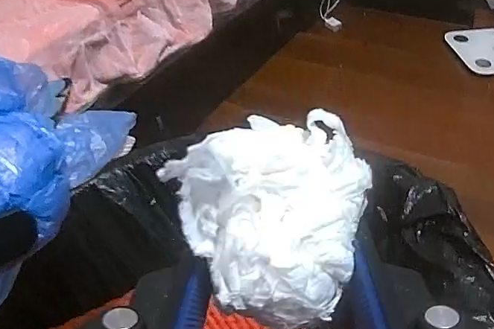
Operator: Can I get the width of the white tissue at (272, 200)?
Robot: roughly 4.5 centimeters
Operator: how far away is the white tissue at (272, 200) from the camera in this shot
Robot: roughly 10.1 centimeters
